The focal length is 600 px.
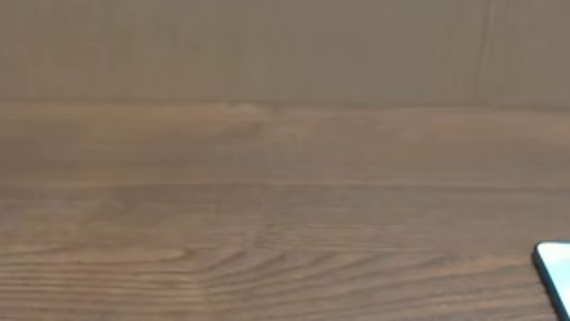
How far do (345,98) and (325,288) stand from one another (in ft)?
0.97

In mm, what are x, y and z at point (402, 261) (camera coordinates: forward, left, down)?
(391, -78, 67)

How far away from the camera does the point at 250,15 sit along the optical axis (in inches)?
23.36

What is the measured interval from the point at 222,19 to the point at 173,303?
0.33m

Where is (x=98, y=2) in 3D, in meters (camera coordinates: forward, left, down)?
(0.599, 0.183, -0.155)

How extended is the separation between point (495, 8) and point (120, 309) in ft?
1.45

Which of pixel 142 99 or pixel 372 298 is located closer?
pixel 372 298

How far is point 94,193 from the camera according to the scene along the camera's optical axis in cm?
47.6

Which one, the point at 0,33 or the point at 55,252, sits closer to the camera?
the point at 55,252

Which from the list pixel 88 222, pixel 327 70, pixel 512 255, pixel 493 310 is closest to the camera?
pixel 493 310

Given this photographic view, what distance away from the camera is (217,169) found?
19.90 inches

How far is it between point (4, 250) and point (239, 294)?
0.17 m

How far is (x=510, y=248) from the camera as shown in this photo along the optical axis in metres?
0.40

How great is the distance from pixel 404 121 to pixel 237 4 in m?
0.20

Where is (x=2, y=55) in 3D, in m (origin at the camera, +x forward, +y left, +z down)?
(0.631, 0.290, -0.107)

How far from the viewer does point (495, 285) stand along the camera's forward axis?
14.47 inches

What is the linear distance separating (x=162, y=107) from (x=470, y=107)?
320mm

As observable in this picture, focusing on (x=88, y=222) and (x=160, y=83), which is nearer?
(x=88, y=222)

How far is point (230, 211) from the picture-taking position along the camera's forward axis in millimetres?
448

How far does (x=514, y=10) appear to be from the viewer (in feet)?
1.88

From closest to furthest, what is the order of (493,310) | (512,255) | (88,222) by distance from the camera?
(493,310) < (512,255) < (88,222)

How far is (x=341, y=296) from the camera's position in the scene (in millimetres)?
363

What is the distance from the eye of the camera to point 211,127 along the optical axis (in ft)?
1.90
